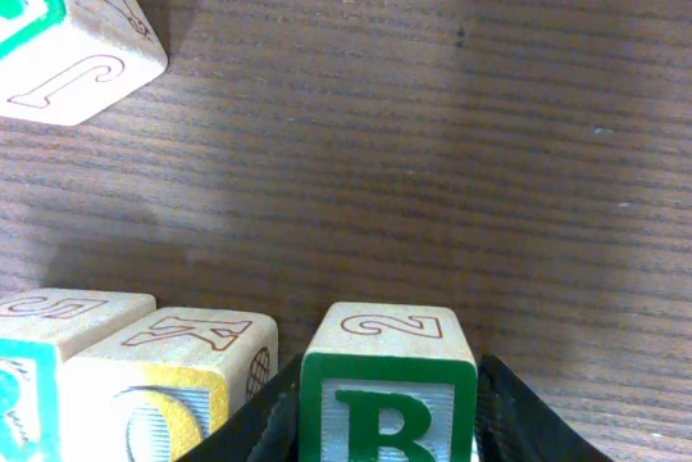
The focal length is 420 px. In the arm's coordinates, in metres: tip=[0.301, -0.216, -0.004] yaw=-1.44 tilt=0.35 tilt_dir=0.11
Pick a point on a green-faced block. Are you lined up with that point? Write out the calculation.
Green-faced block: pixel (388, 366)
Going straight down, the gripper lands at: (386, 378)
Gap right in the image ≈ 0.001 m
Gap up in the image ≈ 0.014 m
Image right, in the arm's axes = (cos(yaw), sin(yaw)) = (cos(-1.44), sin(-1.44)) = (0.130, -0.991)
Image up, in the arm's axes = (-sin(yaw), cos(yaw)) = (0.991, 0.130)
Move = gap right × image right + gap up × image up = 0.001 × (0.130, -0.991) + 0.014 × (0.991, 0.130) = (0.014, 0.001) m
Target = tip + move = (0.301, -0.216) + (0.014, 0.001) = (0.315, -0.215) m
Distance to move = √(0.014² + 0.001²) = 0.014 m
Lined up (within 0.02 m)? 0.014 < 0.02, so yes
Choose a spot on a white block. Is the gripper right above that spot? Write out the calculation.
White block: pixel (69, 51)
Going straight down, the gripper lands at: (386, 378)
Gap right in the image ≈ -0.056 m
Gap up in the image ≈ 0.067 m
Image right, in the arm's axes = (cos(yaw), sin(yaw)) = (cos(-1.44), sin(-1.44)) = (0.130, -0.991)
Image up, in the arm's axes = (-sin(yaw), cos(yaw)) = (0.991, 0.130)
Move = gap right × image right + gap up × image up = -0.056 × (0.130, -0.991) + 0.067 × (0.991, 0.130) = (0.059, 0.064) m
Target = tip + move = (0.301, -0.216) + (0.059, 0.064) = (0.360, -0.152) m
Distance to move = √(0.059² + 0.064²) = 0.087 m
Lined up (within 0.02 m)? 0.087 ≥ 0.02, so no
